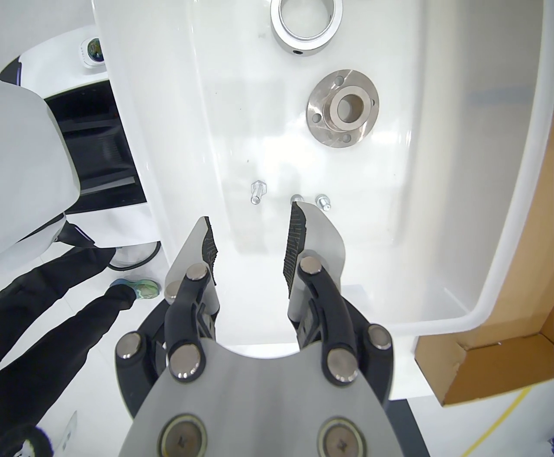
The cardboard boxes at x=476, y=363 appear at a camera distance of 186 mm.
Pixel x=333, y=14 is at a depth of 130 mm.
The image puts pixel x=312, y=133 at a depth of 167 mm.
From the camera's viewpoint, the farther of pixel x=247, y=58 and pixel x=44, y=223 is pixel x=44, y=223.
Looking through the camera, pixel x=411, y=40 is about 140 mm away.
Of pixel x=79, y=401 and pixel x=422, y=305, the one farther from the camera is pixel x=79, y=401.
